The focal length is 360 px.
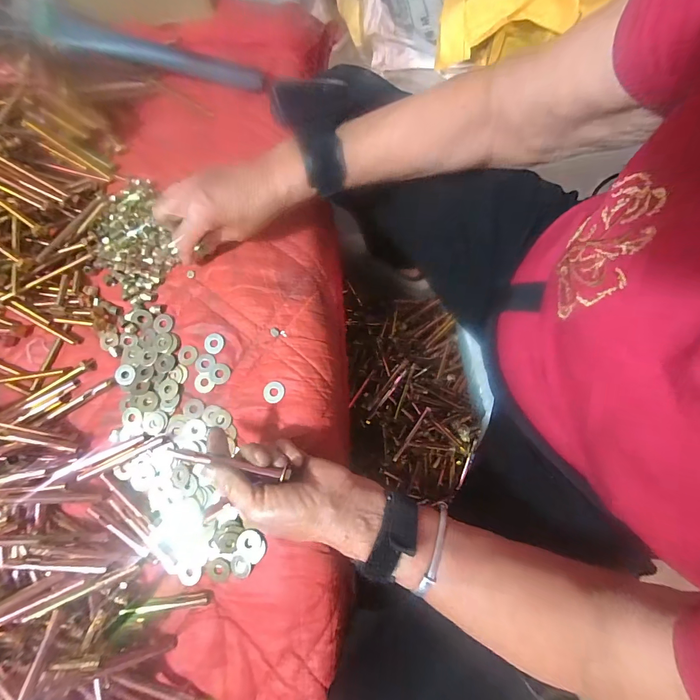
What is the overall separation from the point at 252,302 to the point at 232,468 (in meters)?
0.173

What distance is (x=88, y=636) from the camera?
29.1 centimetres

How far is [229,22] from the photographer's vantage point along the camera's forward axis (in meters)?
0.459

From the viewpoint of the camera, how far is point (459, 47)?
88.8cm

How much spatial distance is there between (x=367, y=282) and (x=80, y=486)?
668 millimetres

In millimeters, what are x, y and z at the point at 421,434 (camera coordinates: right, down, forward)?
(122, 145, 608)

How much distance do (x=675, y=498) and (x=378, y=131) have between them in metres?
0.342

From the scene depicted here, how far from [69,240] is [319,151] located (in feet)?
1.010

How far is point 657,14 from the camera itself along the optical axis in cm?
18.7

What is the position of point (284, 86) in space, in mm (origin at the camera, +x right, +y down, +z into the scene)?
(-53, -212, 287)

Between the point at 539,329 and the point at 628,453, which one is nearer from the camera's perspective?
the point at 628,453

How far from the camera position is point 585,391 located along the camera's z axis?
0.278 metres

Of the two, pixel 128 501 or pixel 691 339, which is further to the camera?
pixel 128 501

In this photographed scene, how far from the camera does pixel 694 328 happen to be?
7.78 inches

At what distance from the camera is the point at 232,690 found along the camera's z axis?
1.027ft

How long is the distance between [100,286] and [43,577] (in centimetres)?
28.5

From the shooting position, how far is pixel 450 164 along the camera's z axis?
0.327 metres

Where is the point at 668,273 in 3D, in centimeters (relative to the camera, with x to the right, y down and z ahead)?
(18.2, -4.4, 20.4)

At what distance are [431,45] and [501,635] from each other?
1.221m

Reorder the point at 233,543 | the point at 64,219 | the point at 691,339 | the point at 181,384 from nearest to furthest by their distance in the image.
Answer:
1. the point at 691,339
2. the point at 233,543
3. the point at 181,384
4. the point at 64,219

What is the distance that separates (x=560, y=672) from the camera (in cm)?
24.7

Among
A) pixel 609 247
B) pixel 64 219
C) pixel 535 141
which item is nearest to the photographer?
pixel 609 247

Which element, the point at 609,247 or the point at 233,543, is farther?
the point at 233,543
